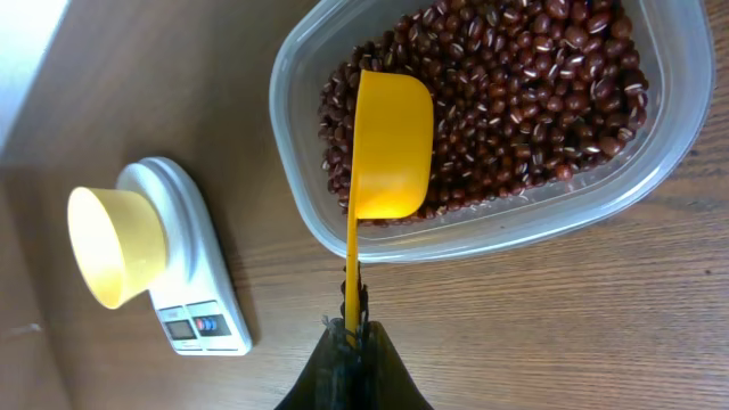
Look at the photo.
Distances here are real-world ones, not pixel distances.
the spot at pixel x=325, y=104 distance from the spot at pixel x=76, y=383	978mm
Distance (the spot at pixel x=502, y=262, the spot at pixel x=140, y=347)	570mm
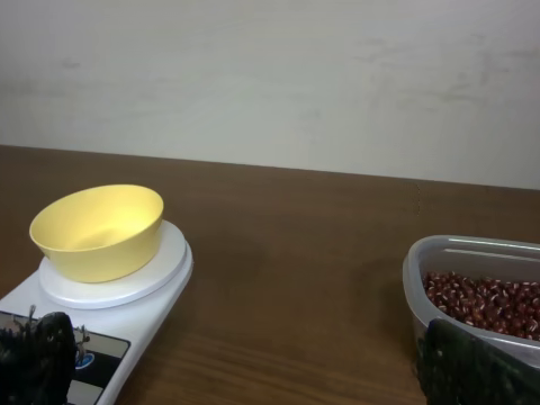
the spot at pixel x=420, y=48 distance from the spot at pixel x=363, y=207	231mm
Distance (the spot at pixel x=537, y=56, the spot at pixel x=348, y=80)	237mm
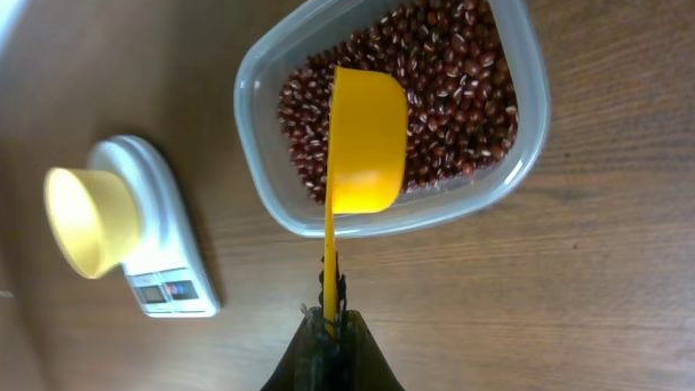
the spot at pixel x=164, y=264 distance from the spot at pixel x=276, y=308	153mm
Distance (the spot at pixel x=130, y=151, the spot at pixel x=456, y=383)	378mm
